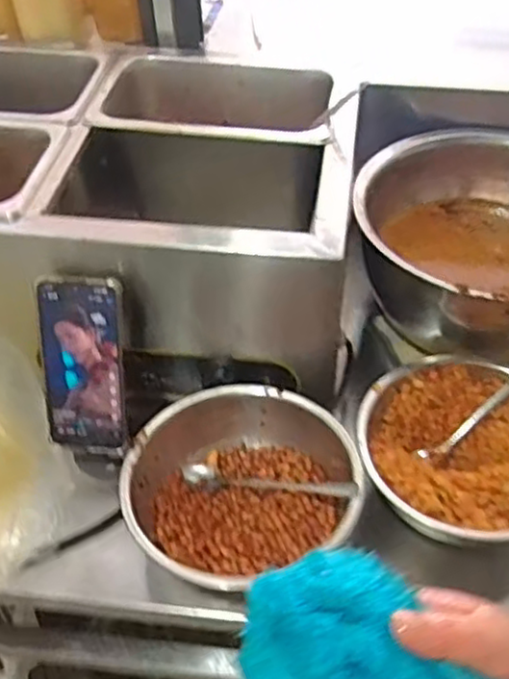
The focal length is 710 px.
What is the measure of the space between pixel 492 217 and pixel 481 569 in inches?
17.59

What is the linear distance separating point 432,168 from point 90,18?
19.36 inches

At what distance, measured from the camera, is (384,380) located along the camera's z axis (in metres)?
0.712

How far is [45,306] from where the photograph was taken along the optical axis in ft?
2.165

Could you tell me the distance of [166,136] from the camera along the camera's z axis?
78.6 cm

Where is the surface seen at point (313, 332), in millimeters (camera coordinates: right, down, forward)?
(60, -6, 716)

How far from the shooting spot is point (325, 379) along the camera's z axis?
2.385 feet

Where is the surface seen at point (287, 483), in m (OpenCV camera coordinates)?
(0.033, 0.143, 0.688)

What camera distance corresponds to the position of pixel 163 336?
831 mm

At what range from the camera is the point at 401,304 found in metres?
0.800

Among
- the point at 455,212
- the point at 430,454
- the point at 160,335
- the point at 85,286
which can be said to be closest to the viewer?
the point at 85,286

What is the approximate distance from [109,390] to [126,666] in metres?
0.333

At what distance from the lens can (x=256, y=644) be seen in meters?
0.323

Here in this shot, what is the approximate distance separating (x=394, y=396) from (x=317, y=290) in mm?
139

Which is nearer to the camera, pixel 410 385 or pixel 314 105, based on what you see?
pixel 410 385

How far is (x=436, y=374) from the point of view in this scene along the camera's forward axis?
0.728 metres

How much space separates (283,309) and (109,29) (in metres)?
0.484

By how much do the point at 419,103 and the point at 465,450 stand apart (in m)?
0.581

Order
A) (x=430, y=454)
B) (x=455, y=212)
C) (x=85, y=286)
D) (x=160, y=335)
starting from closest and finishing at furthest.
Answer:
(x=85, y=286) < (x=430, y=454) < (x=160, y=335) < (x=455, y=212)

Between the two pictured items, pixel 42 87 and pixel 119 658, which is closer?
pixel 119 658

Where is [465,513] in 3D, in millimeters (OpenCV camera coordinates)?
(187, 154, 605)

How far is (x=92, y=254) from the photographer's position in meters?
0.683

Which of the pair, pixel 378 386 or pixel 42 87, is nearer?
pixel 378 386
